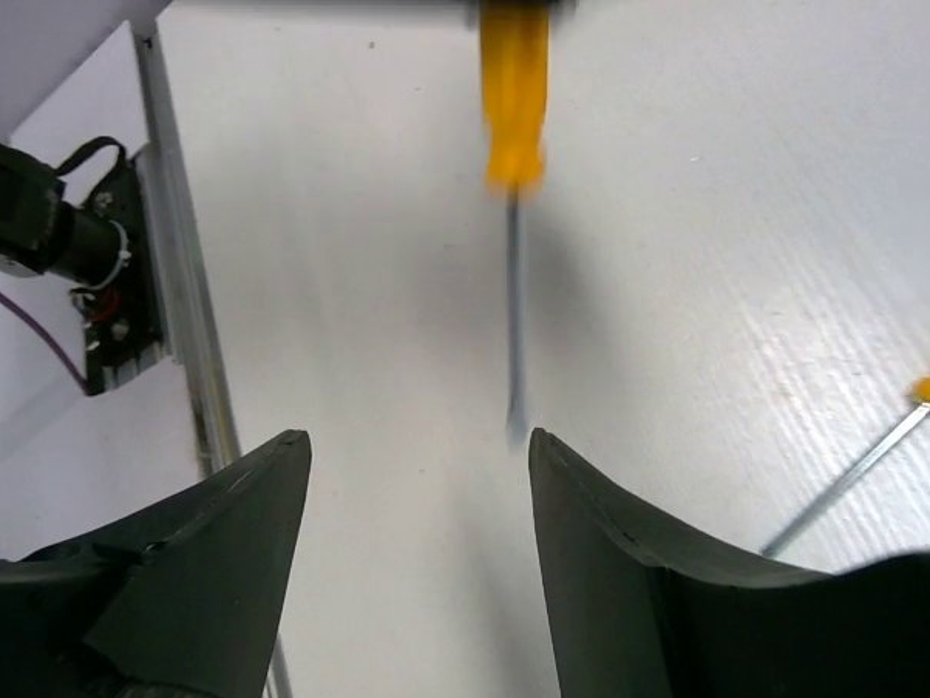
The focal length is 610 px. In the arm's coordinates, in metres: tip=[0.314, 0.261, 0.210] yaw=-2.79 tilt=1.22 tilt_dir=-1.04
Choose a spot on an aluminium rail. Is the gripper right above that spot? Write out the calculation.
Aluminium rail: at (181, 292)
Where the gripper would land: (588, 508)
Gap right in the image: about -0.338 m
Gap up in the image: about 0.190 m
Image right, in the arm's axes = (cos(yaw), sin(yaw)) = (cos(-2.79), sin(-2.79)) = (-0.939, -0.344)
Image up, in the arm's axes = (-sin(yaw), cos(yaw)) = (0.344, -0.939)
Move = gap right * image right + gap up * image up = -0.338 * (-0.939, -0.344) + 0.190 * (0.344, -0.939) = (0.383, -0.062) m
Target = tip + move = (0.314, 0.261) + (0.383, -0.062) = (0.697, 0.199) m
Length of the move = sqrt(0.383^2 + (-0.062)^2) = 0.388 m
Lined up (within 0.02 m)? 0.388 >= 0.02, so no
